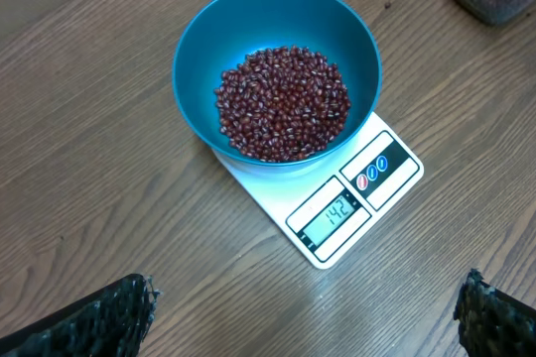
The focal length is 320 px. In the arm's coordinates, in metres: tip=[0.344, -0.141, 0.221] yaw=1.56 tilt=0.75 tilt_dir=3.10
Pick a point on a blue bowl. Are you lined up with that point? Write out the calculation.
Blue bowl: at (237, 28)
Going straight down, the gripper lands at: (300, 281)
Offset right in the image ≈ -0.062 m
Offset up in the image ≈ 0.226 m
Image right, in the arm's axes = (cos(yaw), sin(yaw)) = (cos(1.56), sin(1.56)) = (0.011, 1.000)
Image up, in the arm's axes = (-sin(yaw), cos(yaw)) = (-1.000, 0.011)
Move = offset right × image right + offset up × image up = -0.062 × (0.011, 1.000) + 0.226 × (-1.000, 0.011) = (-0.227, -0.060) m
Target = tip + move = (0.344, -0.141) + (-0.227, -0.060) = (0.117, -0.201) m
Length of the move = √((-0.227)² + (-0.060)²) = 0.235 m
Lined up (within 0.02 m)? 0.235 ≥ 0.02, so no
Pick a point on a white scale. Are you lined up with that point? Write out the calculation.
White scale: at (325, 197)
Going straight down, the gripper lands at: (300, 281)
Offset right in the image ≈ 0.022 m
Offset up in the image ≈ 0.078 m
Image right, in the arm's axes = (cos(yaw), sin(yaw)) = (cos(1.56), sin(1.56)) = (0.011, 1.000)
Image up, in the arm's axes = (-sin(yaw), cos(yaw)) = (-1.000, 0.011)
Move = offset right × image right + offset up × image up = 0.022 × (0.011, 1.000) + 0.078 × (-1.000, 0.011) = (-0.078, 0.023) m
Target = tip + move = (0.344, -0.141) + (-0.078, 0.023) = (0.266, -0.118) m
Length of the move = √((-0.078)² + 0.023²) = 0.081 m
Lined up (within 0.02 m)? 0.081 ≥ 0.02, so no
